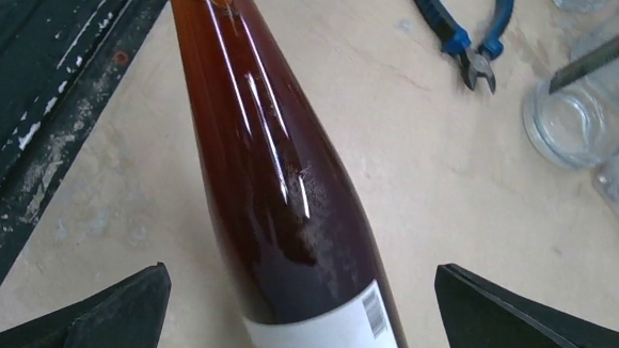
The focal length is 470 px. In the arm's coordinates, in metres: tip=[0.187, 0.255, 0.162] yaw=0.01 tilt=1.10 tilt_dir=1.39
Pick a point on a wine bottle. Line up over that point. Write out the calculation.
Wine bottle: at (296, 242)
Going straight down, the gripper lands at: (257, 286)
Gap right in the picture: about 0.010 m
Gap up in the picture: about 0.016 m
Picture right, in the arm's axes = (cos(yaw), sin(yaw)) = (cos(0.01), sin(0.01)) = (1.000, 0.010)
Picture up, in the arm's axes = (-sin(yaw), cos(yaw)) = (-0.010, 1.000)
Move = gap right * picture right + gap up * picture up = 0.010 * (1.000, 0.010) + 0.016 * (-0.010, 1.000) = (0.010, 0.016) m
Goal = tip + move = (0.187, 0.255) + (0.010, 0.016) = (0.197, 0.271) m
Distance to move = sqrt(0.010^2 + 0.016^2) = 0.019 m
Already lined up (within 0.02 m)? 0.019 < 0.02, so yes
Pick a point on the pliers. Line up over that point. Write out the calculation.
Pliers: at (453, 36)
Going straight down, the gripper lands at: (257, 286)
Gap right in the picture: about 0.192 m
Gap up in the picture: about 0.220 m
Picture right, in the arm's axes = (cos(yaw), sin(yaw)) = (cos(0.01), sin(0.01)) = (1.000, 0.010)
Picture up, in the arm's axes = (-sin(yaw), cos(yaw)) = (-0.010, 1.000)
Move = gap right * picture right + gap up * picture up = 0.192 * (1.000, 0.010) + 0.220 * (-0.010, 1.000) = (0.190, 0.222) m
Goal = tip + move = (0.187, 0.255) + (0.190, 0.222) = (0.377, 0.477) m
Distance to move = sqrt(0.190^2 + 0.222^2) = 0.292 m
Already lined up (within 0.02 m)? 0.292 >= 0.02, so no
